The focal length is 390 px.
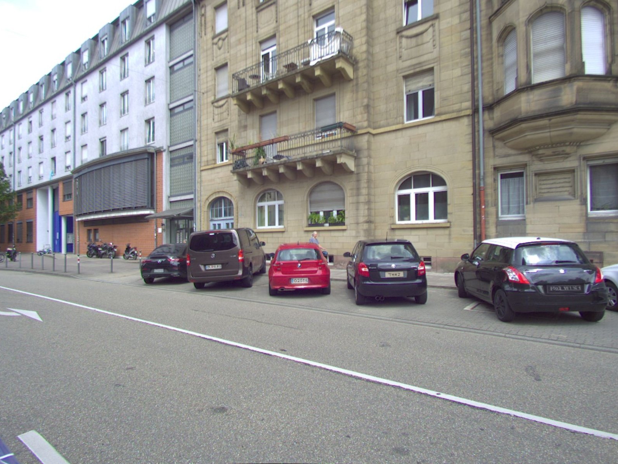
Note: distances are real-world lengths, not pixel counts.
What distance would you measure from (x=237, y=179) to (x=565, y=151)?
42.2ft

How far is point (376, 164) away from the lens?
1551 cm

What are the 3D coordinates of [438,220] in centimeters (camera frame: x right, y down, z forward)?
(464, -39, 1433)

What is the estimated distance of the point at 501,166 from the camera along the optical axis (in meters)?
13.0

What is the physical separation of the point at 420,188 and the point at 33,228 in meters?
42.9

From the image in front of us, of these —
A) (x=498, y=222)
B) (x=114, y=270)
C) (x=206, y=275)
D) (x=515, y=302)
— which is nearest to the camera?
(x=515, y=302)

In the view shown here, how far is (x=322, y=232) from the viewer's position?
1653cm

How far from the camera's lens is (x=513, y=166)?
42.0 feet

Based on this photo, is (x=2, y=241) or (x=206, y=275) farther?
(x=2, y=241)

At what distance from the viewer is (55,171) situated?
3751 cm

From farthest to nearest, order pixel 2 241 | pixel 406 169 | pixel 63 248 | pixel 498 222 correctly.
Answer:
pixel 2 241 → pixel 63 248 → pixel 406 169 → pixel 498 222

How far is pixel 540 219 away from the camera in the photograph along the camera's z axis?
12.3 metres

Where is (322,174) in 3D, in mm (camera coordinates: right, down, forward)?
(549, -2410, 16578)

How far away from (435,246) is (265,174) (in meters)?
7.83

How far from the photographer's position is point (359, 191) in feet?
50.9

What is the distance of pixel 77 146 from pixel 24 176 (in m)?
14.7

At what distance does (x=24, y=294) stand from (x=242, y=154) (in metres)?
11.1

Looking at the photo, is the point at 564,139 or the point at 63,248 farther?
the point at 63,248

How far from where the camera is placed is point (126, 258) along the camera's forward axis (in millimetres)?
26092

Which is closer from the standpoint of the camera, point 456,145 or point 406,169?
point 456,145

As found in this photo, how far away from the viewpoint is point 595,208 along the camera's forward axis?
11868 mm

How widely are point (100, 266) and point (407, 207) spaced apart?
18.5 metres

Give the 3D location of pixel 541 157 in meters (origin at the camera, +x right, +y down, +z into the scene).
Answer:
(7.01, -2.20, 12.26)
